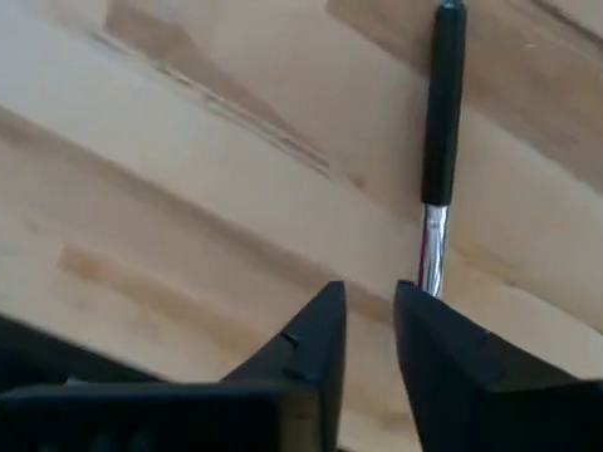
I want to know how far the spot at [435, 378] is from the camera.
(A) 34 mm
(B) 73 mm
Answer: B
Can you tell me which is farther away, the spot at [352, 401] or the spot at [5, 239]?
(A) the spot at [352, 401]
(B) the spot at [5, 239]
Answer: A
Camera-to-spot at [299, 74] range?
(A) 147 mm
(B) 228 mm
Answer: A
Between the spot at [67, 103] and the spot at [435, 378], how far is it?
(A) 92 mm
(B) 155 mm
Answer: B
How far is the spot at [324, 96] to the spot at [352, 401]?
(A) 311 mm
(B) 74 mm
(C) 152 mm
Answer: C
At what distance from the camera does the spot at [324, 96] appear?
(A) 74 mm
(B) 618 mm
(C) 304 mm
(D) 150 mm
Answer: D
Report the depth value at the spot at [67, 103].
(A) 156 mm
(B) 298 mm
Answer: A
